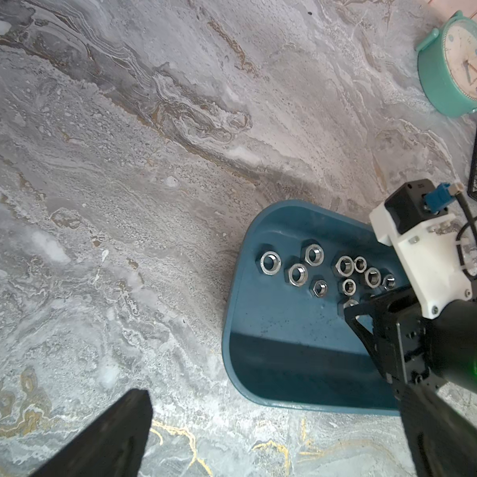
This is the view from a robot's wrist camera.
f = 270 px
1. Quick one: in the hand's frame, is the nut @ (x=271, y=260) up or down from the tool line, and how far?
It's 6 cm down.
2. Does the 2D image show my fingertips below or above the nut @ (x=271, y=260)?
In the 2D image, the fingertips are below the nut @ (x=271, y=260).
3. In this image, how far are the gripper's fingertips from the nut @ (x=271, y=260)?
It measures 20 cm.
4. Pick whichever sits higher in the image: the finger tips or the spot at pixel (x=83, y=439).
The finger tips are higher in the image.
